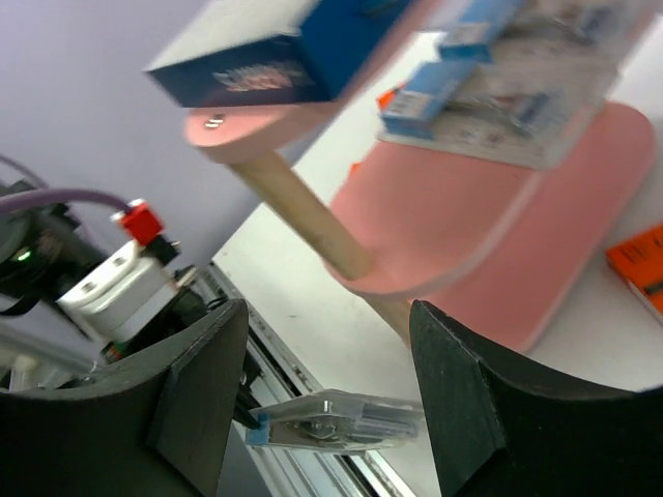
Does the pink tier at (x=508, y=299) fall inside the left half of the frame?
No
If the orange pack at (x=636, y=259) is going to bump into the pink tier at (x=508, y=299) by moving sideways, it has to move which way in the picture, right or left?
Left
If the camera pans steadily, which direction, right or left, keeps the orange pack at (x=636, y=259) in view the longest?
Right
